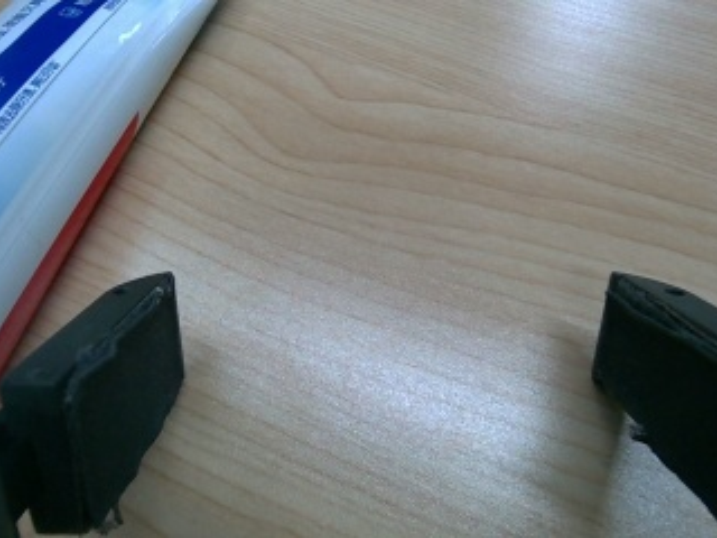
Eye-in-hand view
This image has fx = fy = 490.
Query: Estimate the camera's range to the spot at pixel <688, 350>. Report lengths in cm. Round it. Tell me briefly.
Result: The estimated depth of the spot at pixel <688, 350> from the camera is 7 cm.
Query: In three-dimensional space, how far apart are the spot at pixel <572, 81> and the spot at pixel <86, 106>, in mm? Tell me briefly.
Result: The distance from the spot at pixel <572, 81> to the spot at pixel <86, 106> is 130 mm.
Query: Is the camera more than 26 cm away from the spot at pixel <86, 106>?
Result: no
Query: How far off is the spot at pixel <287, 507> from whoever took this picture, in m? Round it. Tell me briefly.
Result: The spot at pixel <287, 507> lies at roughly 0.09 m from the camera.
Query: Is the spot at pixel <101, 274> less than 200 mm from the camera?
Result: yes
